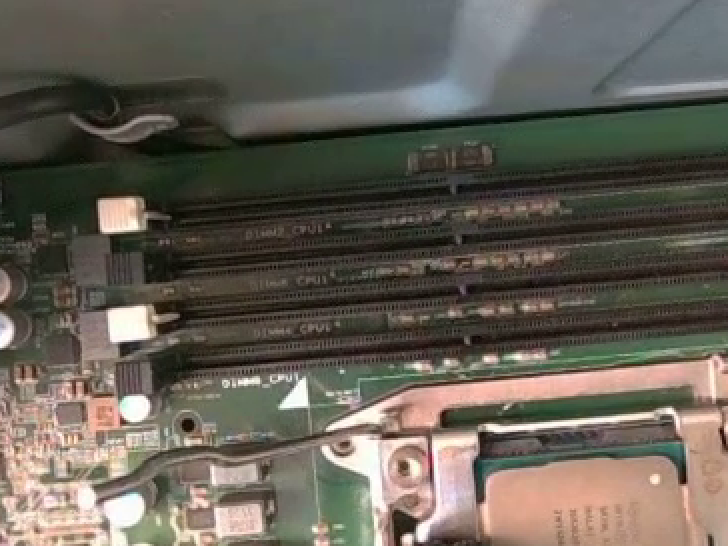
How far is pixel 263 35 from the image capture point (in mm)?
113

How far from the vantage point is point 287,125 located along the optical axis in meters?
0.165

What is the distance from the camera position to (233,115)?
16.0 centimetres

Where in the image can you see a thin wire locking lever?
(193, 453)

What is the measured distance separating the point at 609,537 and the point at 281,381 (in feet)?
0.239

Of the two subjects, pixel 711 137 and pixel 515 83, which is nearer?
pixel 515 83

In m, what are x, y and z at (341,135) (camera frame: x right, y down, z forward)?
(-0.005, -0.029, 0.168)

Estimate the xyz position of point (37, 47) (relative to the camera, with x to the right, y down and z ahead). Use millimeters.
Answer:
(-44, -31, 109)

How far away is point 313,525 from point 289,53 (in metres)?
0.097

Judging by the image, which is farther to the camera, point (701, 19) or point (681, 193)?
point (681, 193)

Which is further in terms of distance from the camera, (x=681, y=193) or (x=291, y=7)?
(x=681, y=193)

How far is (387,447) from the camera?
0.520 feet

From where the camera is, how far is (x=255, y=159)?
0.166m

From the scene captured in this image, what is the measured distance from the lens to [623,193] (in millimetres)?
160

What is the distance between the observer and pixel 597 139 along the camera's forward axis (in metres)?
0.161

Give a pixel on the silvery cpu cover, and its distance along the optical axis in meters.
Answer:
(431,471), 0.157 meters

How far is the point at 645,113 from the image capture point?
161mm

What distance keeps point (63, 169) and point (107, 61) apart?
0.056 metres

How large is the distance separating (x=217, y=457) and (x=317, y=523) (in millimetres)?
25
